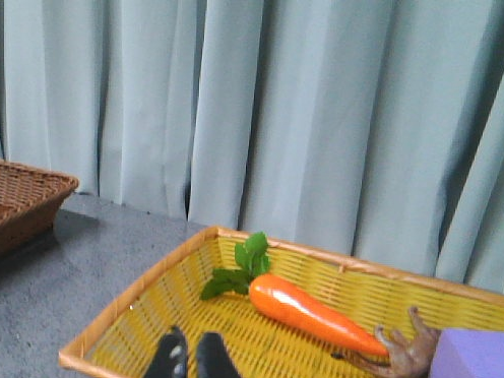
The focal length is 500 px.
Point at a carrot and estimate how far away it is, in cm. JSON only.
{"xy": [305, 314], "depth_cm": 46.9}
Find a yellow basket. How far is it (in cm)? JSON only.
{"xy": [232, 323], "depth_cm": 49.8}
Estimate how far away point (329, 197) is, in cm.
67.3
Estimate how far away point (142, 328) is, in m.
0.424
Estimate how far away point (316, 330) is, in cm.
46.3
